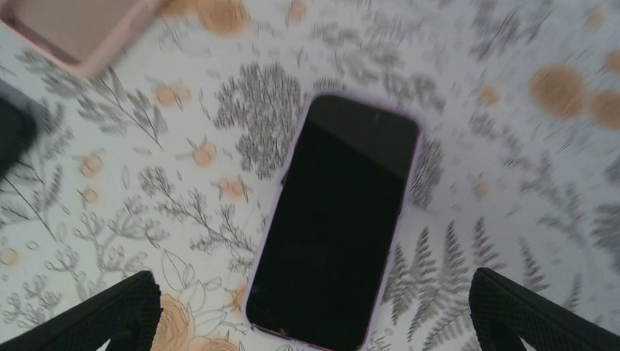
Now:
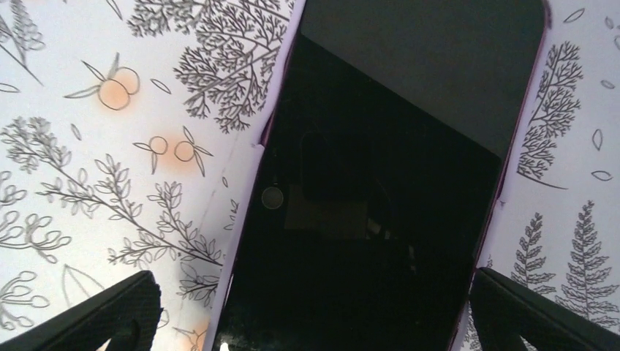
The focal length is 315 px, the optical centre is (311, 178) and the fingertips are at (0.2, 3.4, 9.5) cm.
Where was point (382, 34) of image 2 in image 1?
[342, 135]
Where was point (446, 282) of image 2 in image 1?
[375, 258]
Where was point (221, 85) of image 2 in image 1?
[259, 154]
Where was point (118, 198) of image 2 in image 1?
[198, 212]
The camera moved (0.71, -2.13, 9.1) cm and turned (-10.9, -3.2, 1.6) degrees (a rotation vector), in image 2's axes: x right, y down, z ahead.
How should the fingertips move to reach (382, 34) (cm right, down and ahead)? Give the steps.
Same point in image 1: (342, 135)
Lens distortion: small
With the camera's turn undone = (342, 135) rotated by (10.9, 3.2, -1.6) degrees = (360, 70)
Shift in y = 70 - 34 = 36 px
Pixels from centre = 70 - 178 = -108 px
Depth = (focal length × move down - pixels from centre × move ahead) / shift = (315 × (-2.13) - (-108) × 9.1) / 36 = (-670.95 - (-982.8)) / 36 = 311.85 / 36 = 8.7 cm
Right of the camera = (x - centre x) × depth / focal length = (382 - 311) × 8.7 / 315 = 2.0 cm
Down from the camera = (y - centre y) × depth / focal length = (34 - 178) × 8.7 / 315 = -4.0 cm
From the fingertips = (right, down, depth) - fingertips = (2.0, -4.0, 8.7) - (0.2, 3.4, 9.5) = (1.8, -7.4, -0.8) cm
Would closing now pinch that exact spot? no
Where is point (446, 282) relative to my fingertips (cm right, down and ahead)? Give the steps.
Same point in image 1: (375, 258)
Lens distortion: small
With the camera's turn undone = (375, 258) rotated by (10.9, 3.2, -1.6) degrees = (393, 195)
Shift in y = 195 - 282 = -87 px
Pixels from centre = 195 - 178 = 17 px
Depth = (focal length × move down - pixels from centre × move ahead) / shift = (315 × (-2.13) - 17 × 9.1) / (-87) = (-670.95 - 154.7) / (-87) = -825.65 / (-87) = 9.5 cm
Right of the camera = (x - centre x) × depth / focal length = (446 - 311) × 9.5 / 315 = 4.1 cm
Down from the camera = (y - centre y) × depth / focal length = (282 - 178) × 9.5 / 315 = 3.1 cm
From the fingertips = (right, down, depth) - fingertips = (4.1, 3.1, 9.5) - (0.2, 3.4, 9.5) = (3.9, -0.3, 0.0) cm
Would closing now pinch that exact spot? maybe
